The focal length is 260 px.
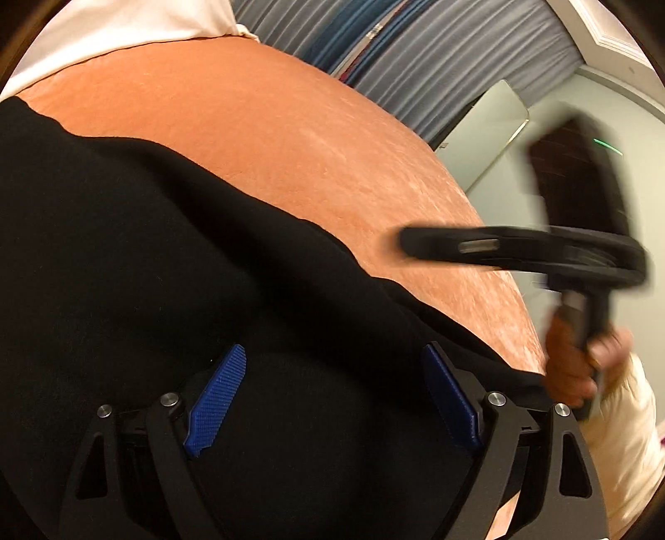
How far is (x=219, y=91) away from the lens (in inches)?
11.42

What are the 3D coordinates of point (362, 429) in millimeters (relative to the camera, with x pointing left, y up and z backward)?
(-18, -89, -134)

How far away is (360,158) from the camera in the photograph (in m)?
0.417

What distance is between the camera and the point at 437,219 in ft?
1.583

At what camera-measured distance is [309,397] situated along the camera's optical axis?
0.132 metres

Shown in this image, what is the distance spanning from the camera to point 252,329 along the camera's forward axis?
0.456ft

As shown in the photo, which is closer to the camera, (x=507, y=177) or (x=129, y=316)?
(x=129, y=316)

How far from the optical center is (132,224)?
11.7 cm

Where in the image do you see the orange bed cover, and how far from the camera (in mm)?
(291, 137), 314 mm

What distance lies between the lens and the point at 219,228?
0.473ft

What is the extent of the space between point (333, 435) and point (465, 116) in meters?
2.330

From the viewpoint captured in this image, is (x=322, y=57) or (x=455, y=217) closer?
(x=455, y=217)

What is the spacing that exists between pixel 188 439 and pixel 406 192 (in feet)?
1.598

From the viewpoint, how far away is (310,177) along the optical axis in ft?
0.904

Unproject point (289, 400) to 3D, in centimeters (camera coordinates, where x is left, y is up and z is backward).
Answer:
(2.2, -6.4, -12.5)

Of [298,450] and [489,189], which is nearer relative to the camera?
[298,450]

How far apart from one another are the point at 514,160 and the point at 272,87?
2.042m

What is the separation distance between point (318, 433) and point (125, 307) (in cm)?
11.9
